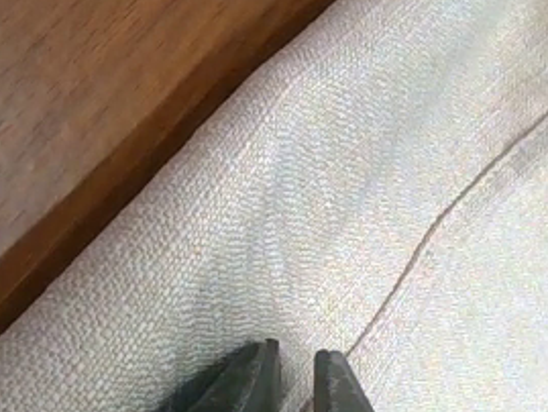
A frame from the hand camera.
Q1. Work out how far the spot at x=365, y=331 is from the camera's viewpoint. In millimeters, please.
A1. About 172mm

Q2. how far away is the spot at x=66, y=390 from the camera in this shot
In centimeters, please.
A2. About 11.1cm

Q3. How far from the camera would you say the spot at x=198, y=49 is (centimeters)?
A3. About 14.0cm

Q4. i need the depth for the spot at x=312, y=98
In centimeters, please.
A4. About 14.4cm

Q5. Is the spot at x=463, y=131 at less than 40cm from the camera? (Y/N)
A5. Y

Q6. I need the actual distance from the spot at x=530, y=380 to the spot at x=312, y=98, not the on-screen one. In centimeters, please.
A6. About 14.2cm

